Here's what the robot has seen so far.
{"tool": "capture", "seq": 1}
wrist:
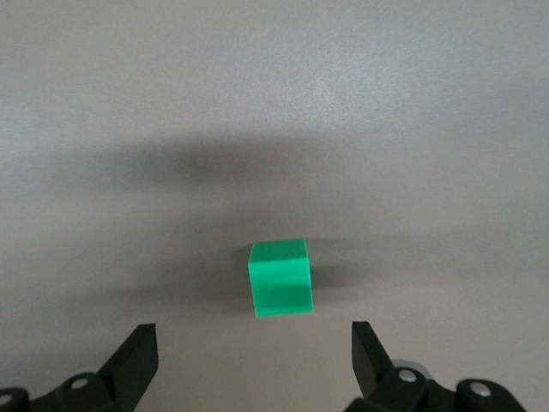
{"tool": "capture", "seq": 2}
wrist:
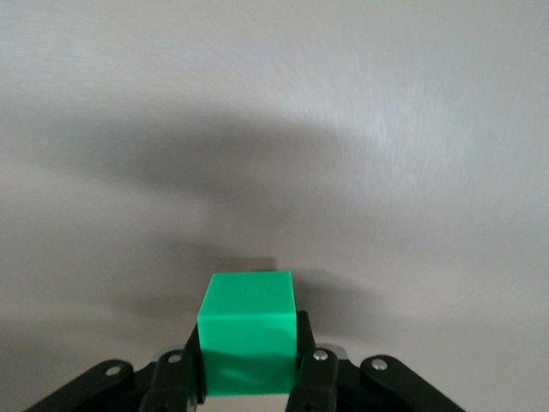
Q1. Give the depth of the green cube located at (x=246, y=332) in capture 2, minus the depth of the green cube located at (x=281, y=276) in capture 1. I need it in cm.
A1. -7.7

